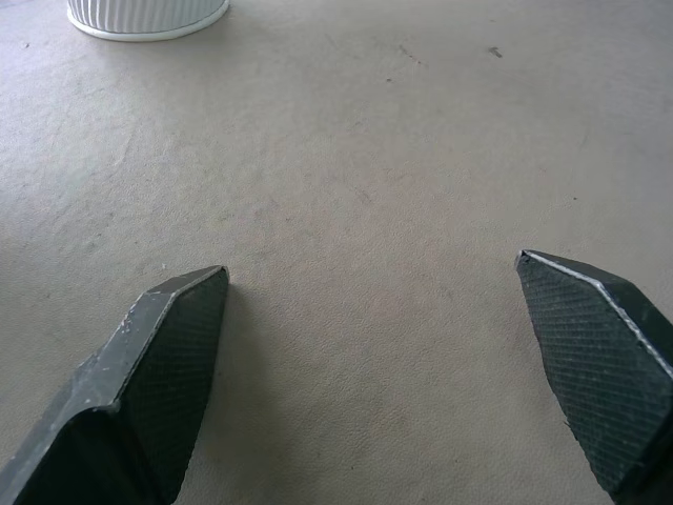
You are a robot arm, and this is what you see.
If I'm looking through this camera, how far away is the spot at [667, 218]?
about 12.3 centimetres
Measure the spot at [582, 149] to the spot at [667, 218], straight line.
about 3.5 centimetres
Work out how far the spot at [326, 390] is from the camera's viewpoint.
about 9.0 centimetres
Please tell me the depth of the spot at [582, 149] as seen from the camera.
about 14.2 centimetres
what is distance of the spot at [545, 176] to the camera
about 13.3 centimetres
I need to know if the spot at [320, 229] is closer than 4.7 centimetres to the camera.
no
